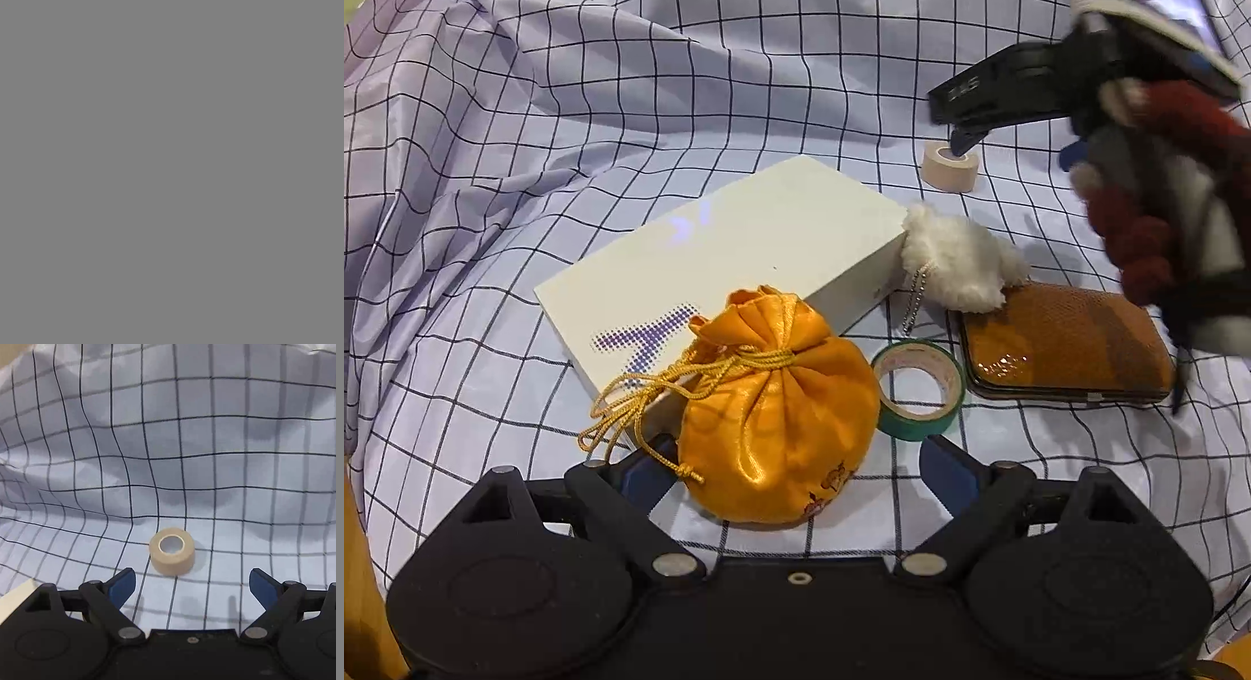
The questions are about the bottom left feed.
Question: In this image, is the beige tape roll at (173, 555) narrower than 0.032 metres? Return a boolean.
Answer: False

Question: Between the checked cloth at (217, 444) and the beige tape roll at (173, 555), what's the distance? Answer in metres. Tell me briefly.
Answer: 0.111 metres or so.

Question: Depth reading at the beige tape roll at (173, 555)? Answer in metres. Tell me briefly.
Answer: About 0.204 metres.

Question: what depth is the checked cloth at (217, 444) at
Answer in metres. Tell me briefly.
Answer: Around 0.184 metres.

